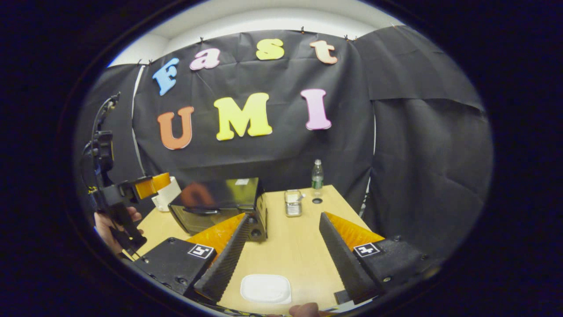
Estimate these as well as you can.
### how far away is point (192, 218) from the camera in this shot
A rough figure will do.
Approximately 0.38 metres.

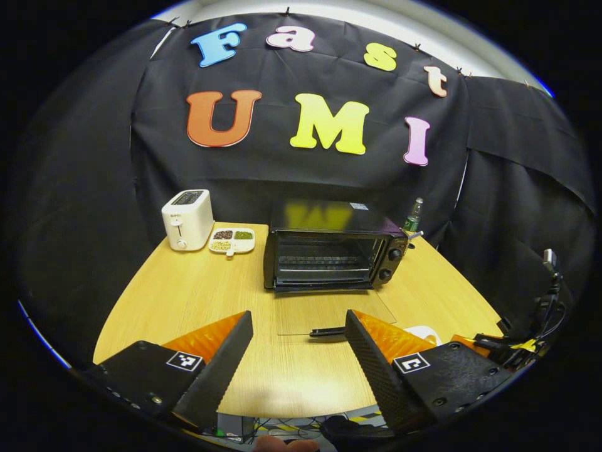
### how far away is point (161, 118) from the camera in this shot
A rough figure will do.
Approximately 0.55 metres.

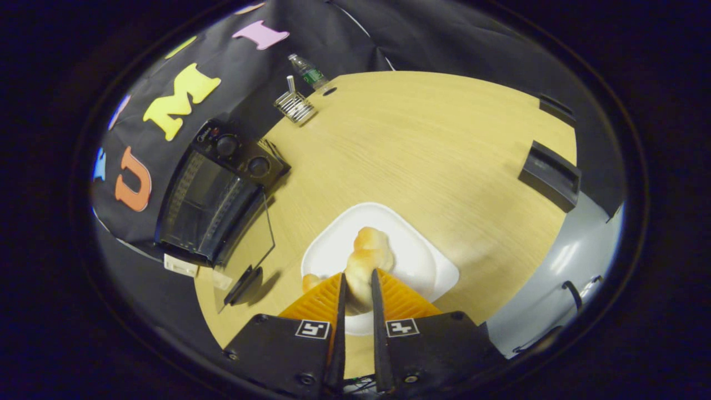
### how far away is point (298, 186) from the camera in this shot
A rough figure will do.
Approximately 0.28 metres.

